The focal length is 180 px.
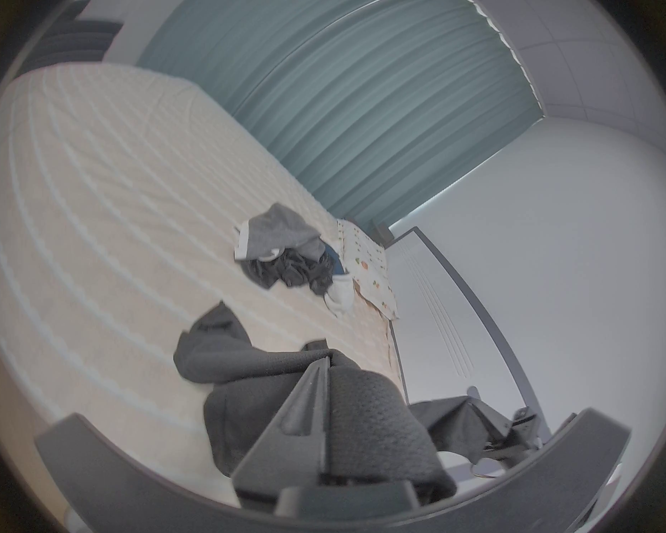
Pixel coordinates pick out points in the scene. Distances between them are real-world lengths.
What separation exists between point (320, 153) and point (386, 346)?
1.473 metres

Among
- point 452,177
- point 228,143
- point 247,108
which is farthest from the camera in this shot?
point 452,177

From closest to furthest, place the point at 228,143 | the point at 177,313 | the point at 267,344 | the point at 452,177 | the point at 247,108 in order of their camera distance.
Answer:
the point at 177,313, the point at 267,344, the point at 228,143, the point at 247,108, the point at 452,177

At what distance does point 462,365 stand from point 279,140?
1.854m

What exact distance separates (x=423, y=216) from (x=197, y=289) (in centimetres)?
161.0

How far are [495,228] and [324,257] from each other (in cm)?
100.6

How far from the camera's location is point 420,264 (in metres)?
1.078

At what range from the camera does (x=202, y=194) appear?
418mm

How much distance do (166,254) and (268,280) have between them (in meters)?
0.238

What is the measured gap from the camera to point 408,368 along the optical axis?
698 mm

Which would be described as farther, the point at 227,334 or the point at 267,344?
the point at 267,344

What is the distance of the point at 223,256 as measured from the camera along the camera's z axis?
38.3 cm

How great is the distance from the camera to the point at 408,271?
1106 millimetres

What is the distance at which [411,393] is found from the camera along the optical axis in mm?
610

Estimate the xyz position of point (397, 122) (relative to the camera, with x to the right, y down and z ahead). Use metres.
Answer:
(0.523, -1.161, 1.212)

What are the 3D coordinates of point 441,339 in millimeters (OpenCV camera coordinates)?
(457, 308, 683)

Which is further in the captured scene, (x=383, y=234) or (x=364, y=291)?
(x=383, y=234)

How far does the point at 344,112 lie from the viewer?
1197mm

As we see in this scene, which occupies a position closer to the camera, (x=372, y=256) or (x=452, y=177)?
(x=372, y=256)

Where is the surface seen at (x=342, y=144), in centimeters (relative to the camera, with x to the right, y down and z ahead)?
(8.3, -99.1, 134.3)

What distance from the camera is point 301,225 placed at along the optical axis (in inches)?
19.95

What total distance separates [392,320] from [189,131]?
126.6 centimetres

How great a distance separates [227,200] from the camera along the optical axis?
19.45 inches
